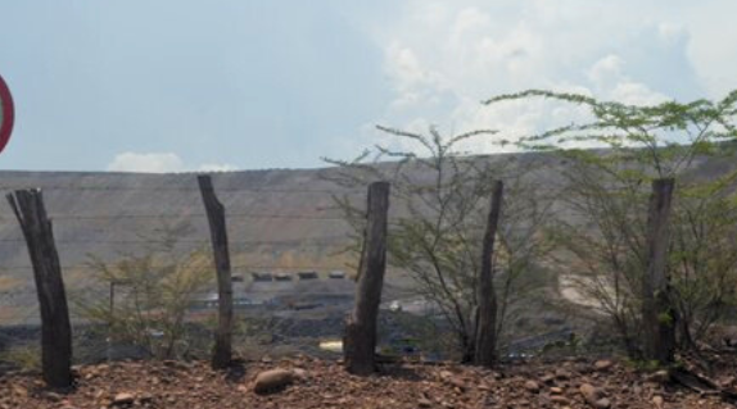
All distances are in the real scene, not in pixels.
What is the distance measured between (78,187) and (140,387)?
143 inches

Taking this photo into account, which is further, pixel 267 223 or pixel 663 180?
pixel 267 223

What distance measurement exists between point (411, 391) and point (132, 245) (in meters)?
3.60

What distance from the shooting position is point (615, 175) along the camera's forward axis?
35.4ft

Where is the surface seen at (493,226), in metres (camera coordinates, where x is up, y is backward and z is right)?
(-0.16, -9.63, 0.89)

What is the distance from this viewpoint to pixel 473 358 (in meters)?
9.98

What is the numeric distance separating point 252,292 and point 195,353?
165 cm

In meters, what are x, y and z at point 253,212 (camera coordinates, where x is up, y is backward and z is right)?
(-0.07, -11.75, -1.00)

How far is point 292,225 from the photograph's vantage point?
1174cm

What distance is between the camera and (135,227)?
11380 mm

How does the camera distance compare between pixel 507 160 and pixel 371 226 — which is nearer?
pixel 371 226

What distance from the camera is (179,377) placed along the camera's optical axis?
348 inches

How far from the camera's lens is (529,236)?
10.6 m

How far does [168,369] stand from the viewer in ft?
29.6

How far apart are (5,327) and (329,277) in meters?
2.83

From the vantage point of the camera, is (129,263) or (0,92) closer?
(0,92)

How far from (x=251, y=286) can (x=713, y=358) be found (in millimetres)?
3944

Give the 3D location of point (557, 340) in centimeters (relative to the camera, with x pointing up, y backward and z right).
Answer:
(-111, -1105, 154)

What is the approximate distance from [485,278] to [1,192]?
15.3 feet

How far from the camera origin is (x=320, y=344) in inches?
433

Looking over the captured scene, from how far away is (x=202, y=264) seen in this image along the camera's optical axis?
10833 millimetres
